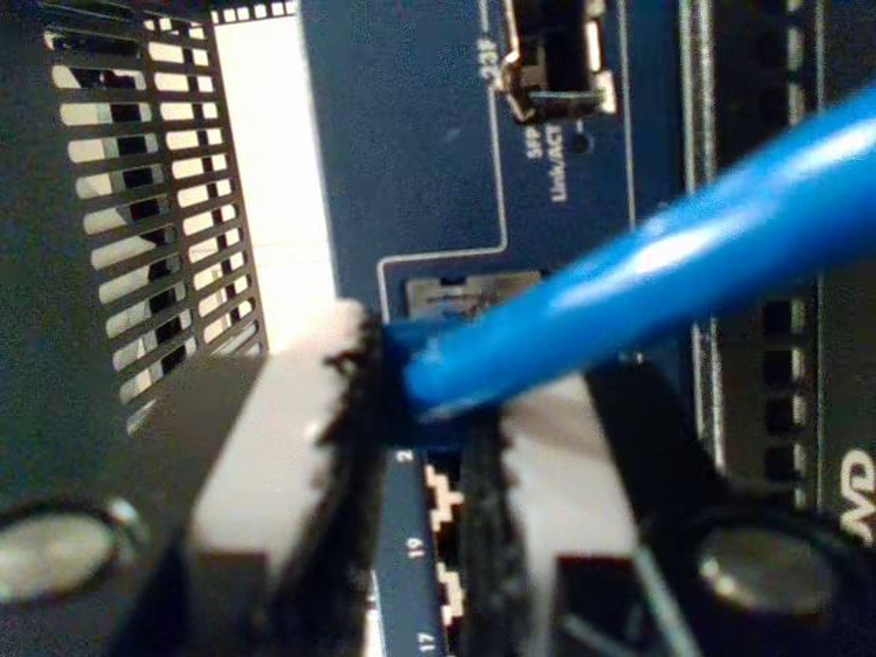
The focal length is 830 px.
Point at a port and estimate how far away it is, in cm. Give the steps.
Pixel: (555, 78)
Edge pixels: (502, 64), (603, 53)
Apparent size = √((603 − 502)² + (64 − 53)²) = 102 px
Physical size ≈ 1.2 cm
Distance = focal length × physical size / apparent size = 830 × 1.2 / 102 = 9.8 cm
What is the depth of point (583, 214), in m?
0.106
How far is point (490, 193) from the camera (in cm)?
10.6
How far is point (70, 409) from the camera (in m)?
0.324
